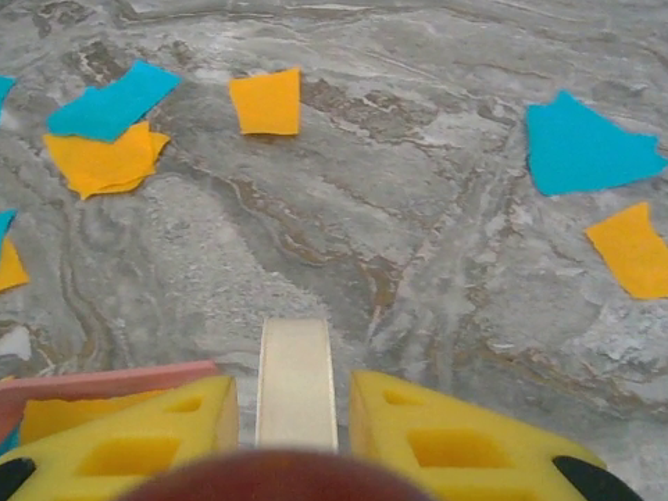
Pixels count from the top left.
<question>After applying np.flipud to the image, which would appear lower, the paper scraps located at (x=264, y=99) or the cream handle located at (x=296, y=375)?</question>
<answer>the paper scraps</answer>
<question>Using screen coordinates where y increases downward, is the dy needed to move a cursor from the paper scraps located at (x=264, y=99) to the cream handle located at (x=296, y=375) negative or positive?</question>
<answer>positive</answer>
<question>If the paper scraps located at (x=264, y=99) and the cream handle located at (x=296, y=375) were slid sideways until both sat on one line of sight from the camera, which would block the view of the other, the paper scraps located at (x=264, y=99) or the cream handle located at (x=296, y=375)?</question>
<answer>the cream handle</answer>
